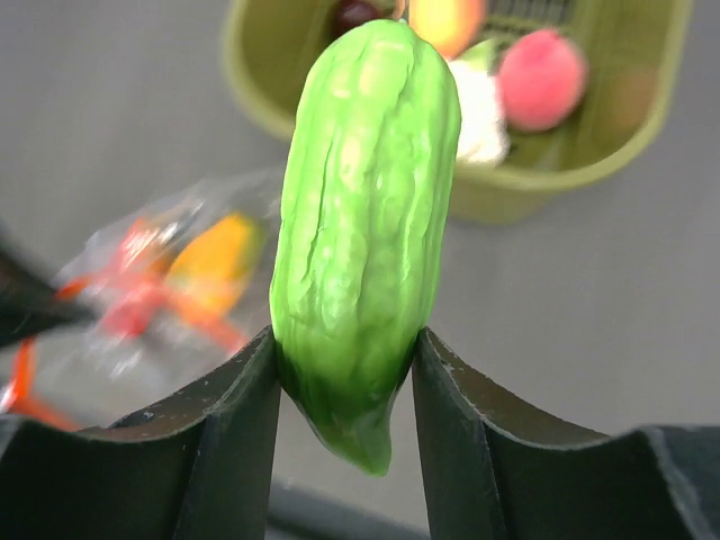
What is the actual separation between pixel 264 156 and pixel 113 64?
21.3 cm

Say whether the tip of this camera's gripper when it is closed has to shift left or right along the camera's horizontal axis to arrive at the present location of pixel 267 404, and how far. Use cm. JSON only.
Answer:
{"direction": "left", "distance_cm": 2.0}

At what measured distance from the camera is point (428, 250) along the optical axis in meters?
0.123

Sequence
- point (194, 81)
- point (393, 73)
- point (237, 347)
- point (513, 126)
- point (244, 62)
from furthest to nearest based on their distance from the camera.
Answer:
1. point (194, 81)
2. point (237, 347)
3. point (513, 126)
4. point (244, 62)
5. point (393, 73)

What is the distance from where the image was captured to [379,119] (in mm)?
111

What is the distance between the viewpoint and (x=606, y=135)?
303 mm

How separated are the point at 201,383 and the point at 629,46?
0.358 metres

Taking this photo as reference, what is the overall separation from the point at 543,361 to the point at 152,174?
0.426m

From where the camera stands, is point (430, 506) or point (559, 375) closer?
point (430, 506)

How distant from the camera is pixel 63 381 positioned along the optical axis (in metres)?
0.435

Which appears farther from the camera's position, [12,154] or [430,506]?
[12,154]

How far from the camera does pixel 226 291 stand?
39.0 centimetres

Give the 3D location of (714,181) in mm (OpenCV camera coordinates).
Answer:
(326, -85, 400)

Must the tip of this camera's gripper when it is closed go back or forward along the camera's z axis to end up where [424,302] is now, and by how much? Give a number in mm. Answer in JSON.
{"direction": "back", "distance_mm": 22}

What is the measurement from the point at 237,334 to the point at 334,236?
0.335m

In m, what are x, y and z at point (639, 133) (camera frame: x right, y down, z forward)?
(0.156, -0.078, 0.244)

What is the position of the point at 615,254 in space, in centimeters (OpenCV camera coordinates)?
(23.3, -1.7, 39.8)

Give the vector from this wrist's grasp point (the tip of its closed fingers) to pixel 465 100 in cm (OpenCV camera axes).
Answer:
(8.7, -15.8, 20.0)

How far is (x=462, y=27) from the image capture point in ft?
1.224

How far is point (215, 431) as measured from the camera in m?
0.071

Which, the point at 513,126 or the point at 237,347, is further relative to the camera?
the point at 237,347

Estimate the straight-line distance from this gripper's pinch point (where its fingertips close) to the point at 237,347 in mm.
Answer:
298

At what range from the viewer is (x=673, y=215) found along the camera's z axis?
15.71 inches

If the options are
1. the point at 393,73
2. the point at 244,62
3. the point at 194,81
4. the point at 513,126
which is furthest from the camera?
the point at 194,81

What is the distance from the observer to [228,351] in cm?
42.1

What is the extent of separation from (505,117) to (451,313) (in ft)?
0.570

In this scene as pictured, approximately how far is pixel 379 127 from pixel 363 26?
3.1cm
